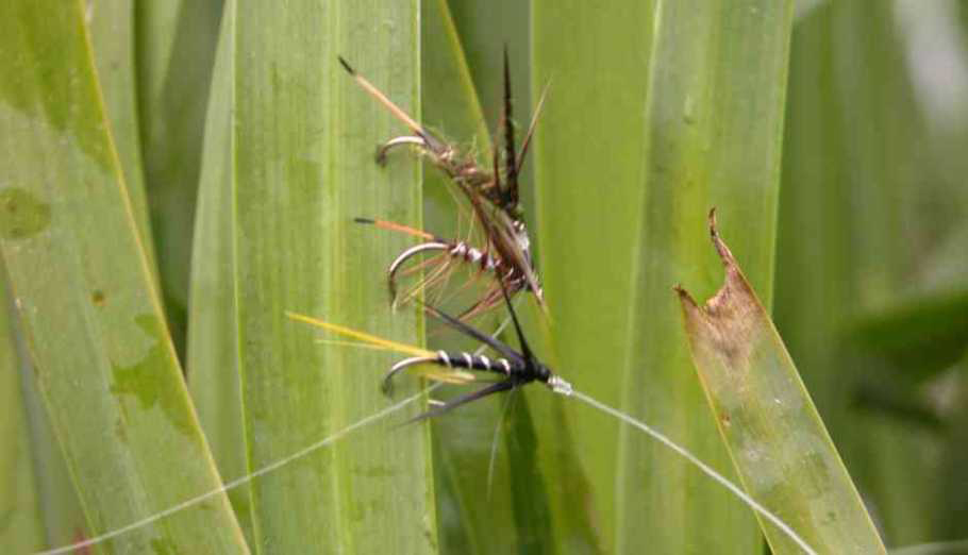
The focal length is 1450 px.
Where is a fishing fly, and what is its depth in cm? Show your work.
Position in the image: (459, 362)
Endpoints: (286, 313), (569, 385)
Size in the image = √((569 − 286)² + (385 − 313)²) = 292 px
True size ≈ 2.5 cm
Distance = focal length × true size ÷ size in the image = 1450 × 2.5 ÷ 292 = 12.4 cm
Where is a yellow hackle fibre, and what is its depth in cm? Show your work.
Position in the image: (362, 336)
Endpoints: (286, 314), (435, 355)
Size in the image = √((435 − 286)² + (355 − 314)²) = 155 px
True size ≈ 1.2 cm
Distance = focal length × true size ÷ size in the image = 1450 × 1.2 ÷ 155 = 11.2 cm
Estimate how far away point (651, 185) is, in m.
0.12
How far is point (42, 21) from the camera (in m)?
0.11
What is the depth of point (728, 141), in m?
0.12
